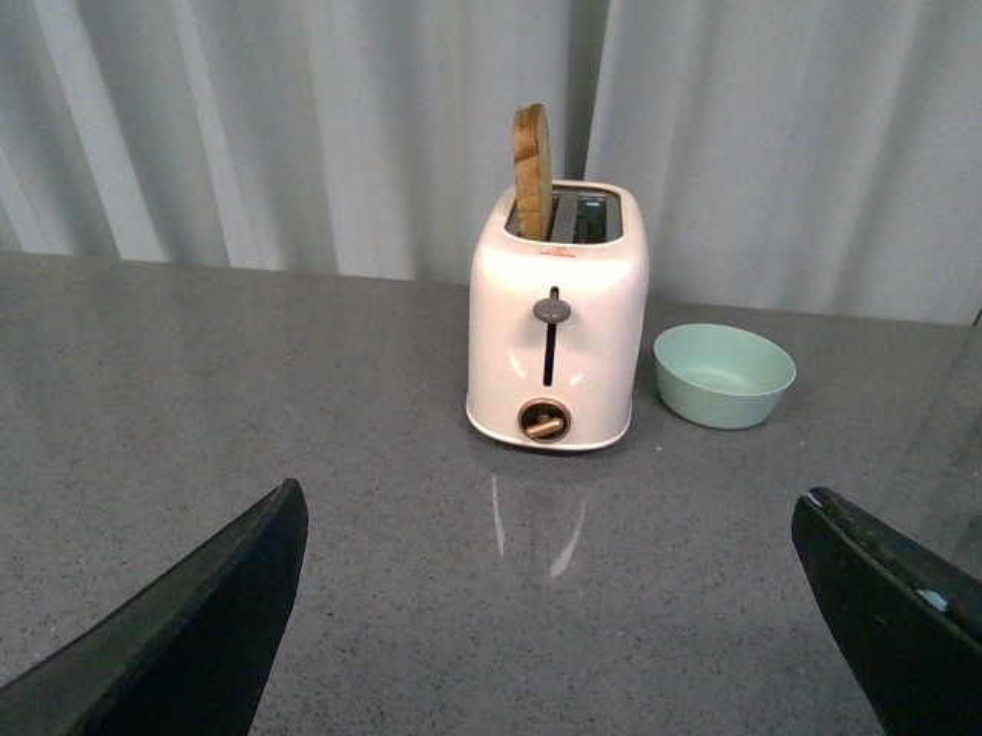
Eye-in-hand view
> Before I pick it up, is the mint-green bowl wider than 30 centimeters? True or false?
False.
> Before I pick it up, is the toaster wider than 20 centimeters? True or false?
False.
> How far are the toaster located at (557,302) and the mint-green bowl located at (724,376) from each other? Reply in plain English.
It's about 26.8 centimeters.
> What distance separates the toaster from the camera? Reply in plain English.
That's 38.7 centimeters.
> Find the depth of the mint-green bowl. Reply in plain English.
The mint-green bowl sits about 58.0 centimeters away.
